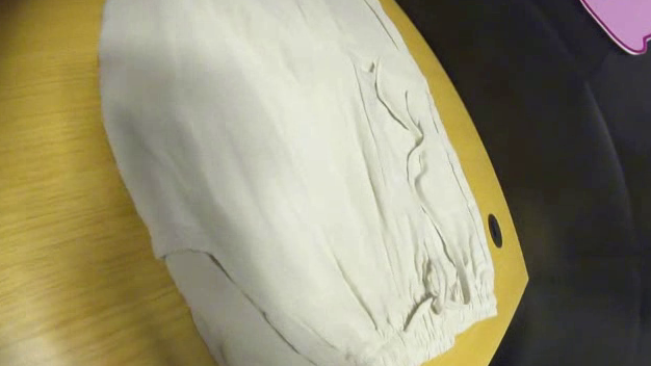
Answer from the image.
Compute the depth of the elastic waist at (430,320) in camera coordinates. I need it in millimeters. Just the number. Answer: 220
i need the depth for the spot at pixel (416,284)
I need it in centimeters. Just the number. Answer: 23.0
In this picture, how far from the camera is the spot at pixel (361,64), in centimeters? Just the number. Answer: 32.3
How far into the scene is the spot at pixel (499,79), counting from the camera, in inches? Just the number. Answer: 20.4
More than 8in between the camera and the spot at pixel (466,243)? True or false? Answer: True.
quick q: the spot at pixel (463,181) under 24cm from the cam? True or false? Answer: False.
